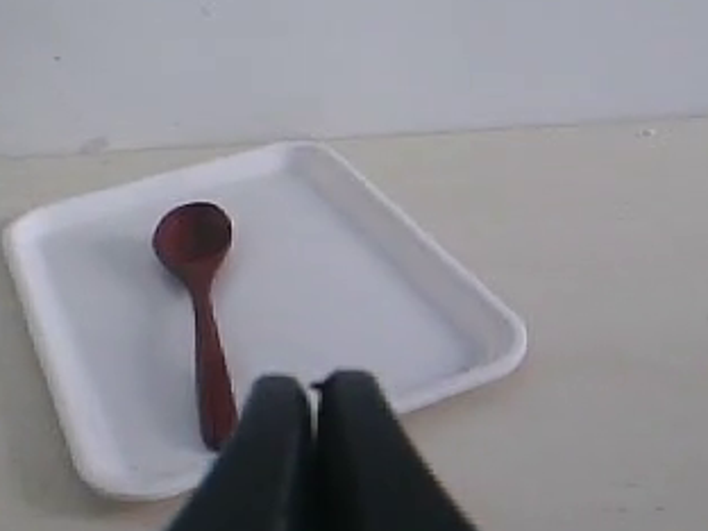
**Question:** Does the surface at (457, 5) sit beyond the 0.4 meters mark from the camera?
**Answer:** Yes.

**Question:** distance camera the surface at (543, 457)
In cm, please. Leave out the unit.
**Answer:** 44.1

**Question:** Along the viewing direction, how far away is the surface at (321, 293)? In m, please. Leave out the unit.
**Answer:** 0.549

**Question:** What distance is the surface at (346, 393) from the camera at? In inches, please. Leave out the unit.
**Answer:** 4.4

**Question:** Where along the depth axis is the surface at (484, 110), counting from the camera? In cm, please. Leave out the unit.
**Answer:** 68.8

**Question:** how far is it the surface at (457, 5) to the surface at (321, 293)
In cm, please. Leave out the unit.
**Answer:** 21.0

